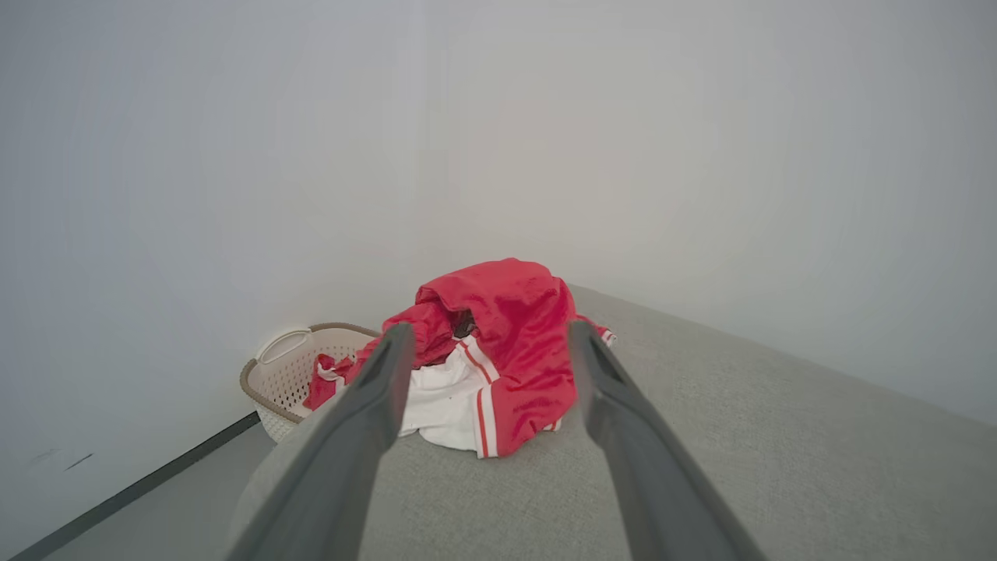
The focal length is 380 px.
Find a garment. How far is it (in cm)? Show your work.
Location: (514, 394)
Endpoints: (473, 266), (509, 454)
Apparent size = sqrt((509 - 473)**2 + (454 - 266)**2) = 191 px
Actual size ~ 16.0 cm
Distance = focal length * actual size / apparent size = 380 * 16.0 / 191 = 31.8 cm
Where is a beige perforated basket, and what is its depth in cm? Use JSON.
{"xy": [275, 379], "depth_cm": 68.5}
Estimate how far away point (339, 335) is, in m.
0.796
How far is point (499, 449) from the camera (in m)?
0.279
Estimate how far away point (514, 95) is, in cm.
67.1
